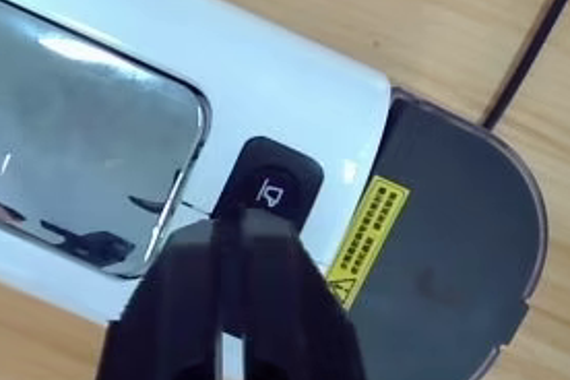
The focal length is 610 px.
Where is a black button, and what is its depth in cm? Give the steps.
Location: (273, 178)
Edge pixels: (232, 173), (310, 207)
Size in the image = sqrt((310 - 232)**2 + (207 - 173)**2) = 85 px
Real size ~ 2.0 cm
Depth = focal length * real size / size in the image = 610 * 2.0 / 85 = 14.4 cm
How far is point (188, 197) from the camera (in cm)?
14.3
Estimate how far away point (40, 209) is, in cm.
14.8
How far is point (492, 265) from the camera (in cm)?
19.6
